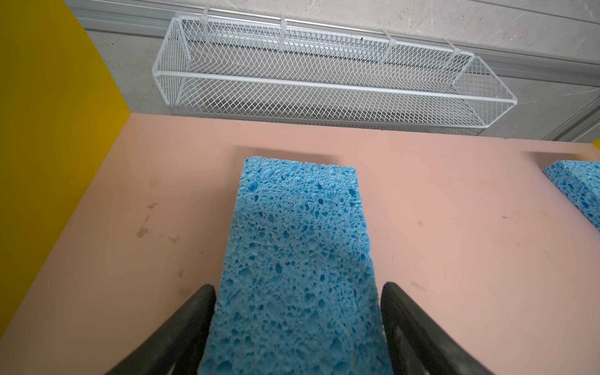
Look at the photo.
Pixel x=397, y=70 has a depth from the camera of 333 millimeters.
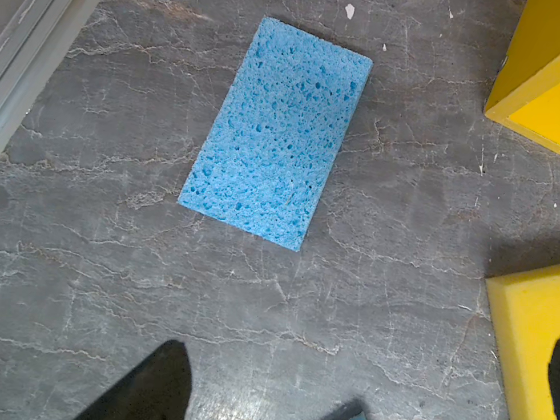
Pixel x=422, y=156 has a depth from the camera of 234 millimeters.
